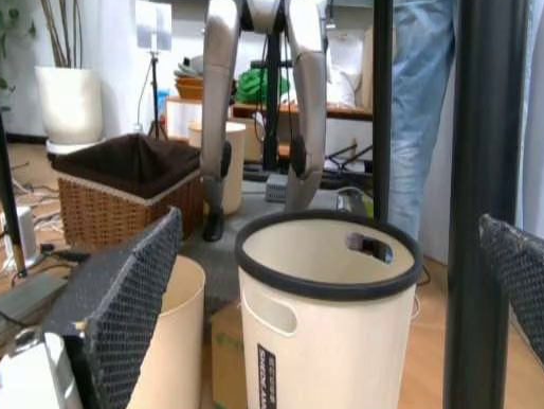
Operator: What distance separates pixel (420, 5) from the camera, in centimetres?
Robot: roughly 101.7 cm
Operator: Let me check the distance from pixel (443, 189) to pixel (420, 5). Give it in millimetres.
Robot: roughly 577 mm
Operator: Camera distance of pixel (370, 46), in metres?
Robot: roughly 2.410 m
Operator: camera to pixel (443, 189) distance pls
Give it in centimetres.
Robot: roughly 134.5 cm
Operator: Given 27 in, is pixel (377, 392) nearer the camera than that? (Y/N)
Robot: Y
